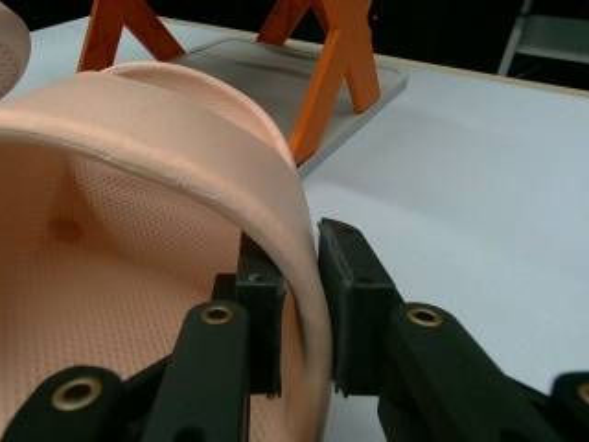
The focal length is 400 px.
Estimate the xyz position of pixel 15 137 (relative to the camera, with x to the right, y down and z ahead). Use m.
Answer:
(-0.052, -0.016, 0.070)

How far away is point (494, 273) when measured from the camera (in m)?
0.216

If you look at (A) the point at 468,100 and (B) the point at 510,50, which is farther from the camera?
(B) the point at 510,50

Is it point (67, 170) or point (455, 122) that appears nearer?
point (67, 170)

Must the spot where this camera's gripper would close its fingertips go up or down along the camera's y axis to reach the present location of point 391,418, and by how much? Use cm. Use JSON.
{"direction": "down", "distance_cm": 2.7}

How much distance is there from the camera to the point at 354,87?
0.973 ft

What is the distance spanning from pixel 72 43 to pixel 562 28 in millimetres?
1832

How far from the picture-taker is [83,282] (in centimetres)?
15.2

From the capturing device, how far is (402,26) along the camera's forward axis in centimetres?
183.0

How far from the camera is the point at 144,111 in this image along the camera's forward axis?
0.267 feet

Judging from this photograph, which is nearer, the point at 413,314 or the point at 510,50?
the point at 413,314

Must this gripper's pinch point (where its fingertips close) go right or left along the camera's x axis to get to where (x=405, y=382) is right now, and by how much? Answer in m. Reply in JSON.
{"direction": "right", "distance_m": 0.019}

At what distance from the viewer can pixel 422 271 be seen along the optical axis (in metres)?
0.215

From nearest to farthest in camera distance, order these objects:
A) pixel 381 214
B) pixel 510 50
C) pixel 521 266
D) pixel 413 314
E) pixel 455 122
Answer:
pixel 413 314
pixel 521 266
pixel 381 214
pixel 455 122
pixel 510 50

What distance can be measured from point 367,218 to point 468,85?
24.1 cm

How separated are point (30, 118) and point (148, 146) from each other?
2.2cm

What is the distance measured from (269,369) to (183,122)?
0.177ft

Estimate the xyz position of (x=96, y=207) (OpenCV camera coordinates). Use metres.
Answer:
(-0.083, -0.006, 0.160)

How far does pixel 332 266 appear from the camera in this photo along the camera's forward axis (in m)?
0.086

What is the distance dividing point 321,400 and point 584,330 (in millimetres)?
164

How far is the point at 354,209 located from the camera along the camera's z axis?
25.4 cm

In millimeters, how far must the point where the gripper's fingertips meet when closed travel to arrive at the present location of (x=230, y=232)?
56

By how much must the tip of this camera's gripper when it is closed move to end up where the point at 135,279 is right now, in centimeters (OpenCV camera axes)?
(-6.5, 1.8, 4.9)

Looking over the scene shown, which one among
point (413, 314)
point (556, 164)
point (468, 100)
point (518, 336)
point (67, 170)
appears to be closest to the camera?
point (413, 314)

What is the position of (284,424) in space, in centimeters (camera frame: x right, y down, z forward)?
(-0.3, 4.8, 9.4)

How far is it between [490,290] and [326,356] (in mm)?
155

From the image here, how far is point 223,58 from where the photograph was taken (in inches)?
17.30
